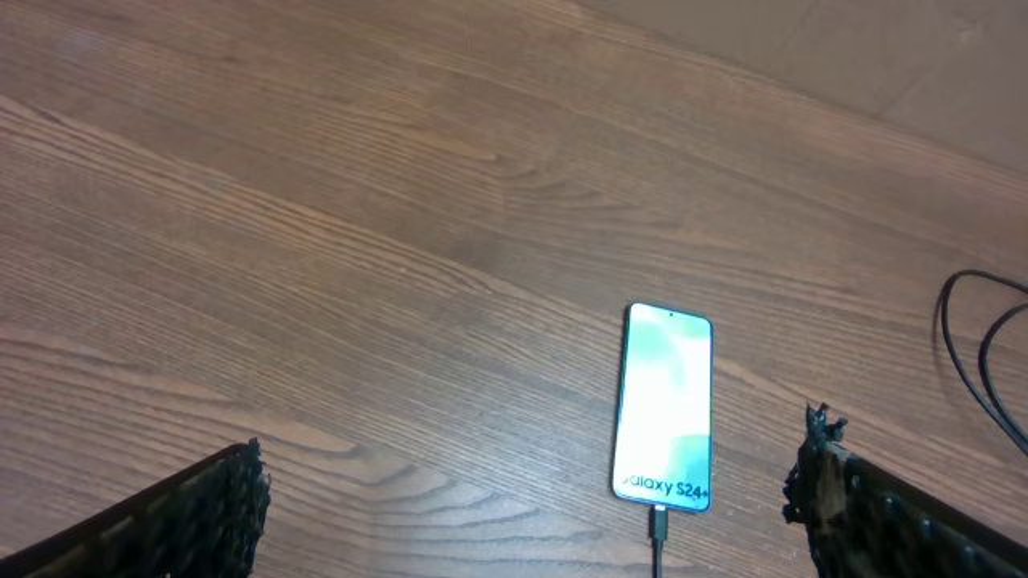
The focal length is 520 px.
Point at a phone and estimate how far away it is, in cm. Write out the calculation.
Location: (662, 474)
Edge pixels: (661, 505), (668, 311)
Apparent size = sqrt((668 - 661)^2 + (505 - 311)^2) = 194 px
Actual size: about 15.5 cm
Distance = focal length * actual size / apparent size = 520 * 15.5 / 194 = 41.5 cm
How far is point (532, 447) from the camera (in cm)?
38.5
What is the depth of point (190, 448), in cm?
34.5
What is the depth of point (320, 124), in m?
0.473
